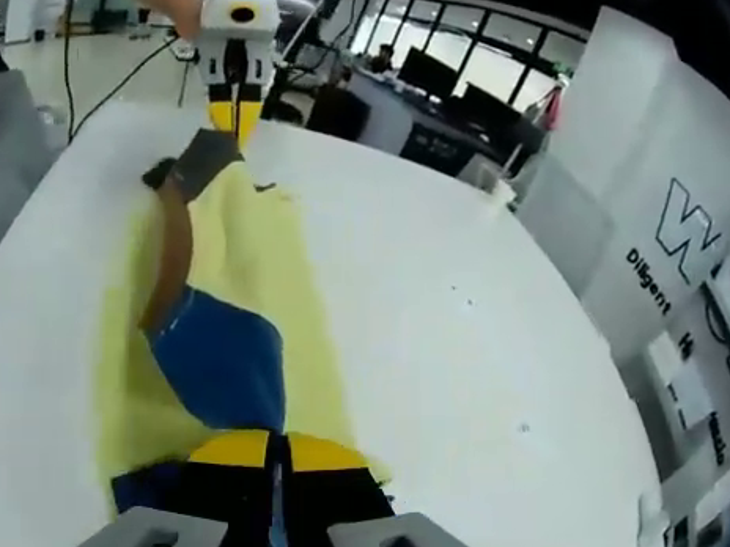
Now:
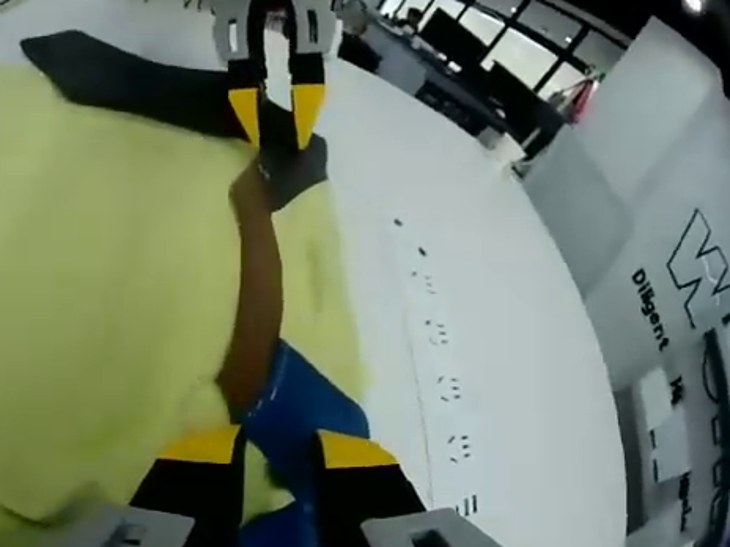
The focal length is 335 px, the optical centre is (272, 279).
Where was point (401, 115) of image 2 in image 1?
[426, 193]
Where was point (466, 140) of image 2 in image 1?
[463, 190]
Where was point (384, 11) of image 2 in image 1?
[355, 50]
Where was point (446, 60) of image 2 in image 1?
[426, 95]
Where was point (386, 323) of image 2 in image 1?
[464, 344]
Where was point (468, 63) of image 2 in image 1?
[445, 93]
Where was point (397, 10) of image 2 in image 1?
[367, 47]
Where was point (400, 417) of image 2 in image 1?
[482, 386]
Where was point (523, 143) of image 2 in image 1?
[507, 162]
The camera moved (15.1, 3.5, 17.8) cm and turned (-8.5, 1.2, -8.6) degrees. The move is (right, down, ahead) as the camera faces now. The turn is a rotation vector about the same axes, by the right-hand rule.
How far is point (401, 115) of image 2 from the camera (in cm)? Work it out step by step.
In image 1: (426, 193)
Lens distortion: too large to triangulate
Estimated depth ~ 47.9 cm
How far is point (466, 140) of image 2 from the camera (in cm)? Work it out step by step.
In image 1: (463, 190)
Lens distortion: too large to triangulate
Estimated depth ~ 61.3 cm
